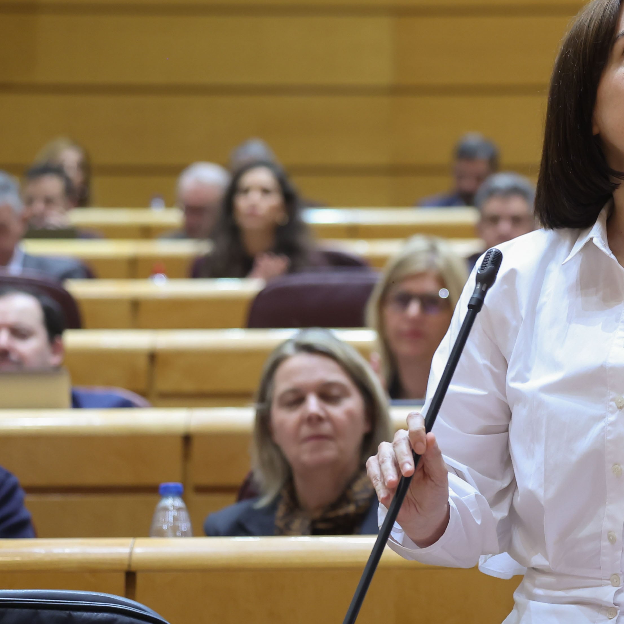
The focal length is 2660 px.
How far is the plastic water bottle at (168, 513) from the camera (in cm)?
504.3
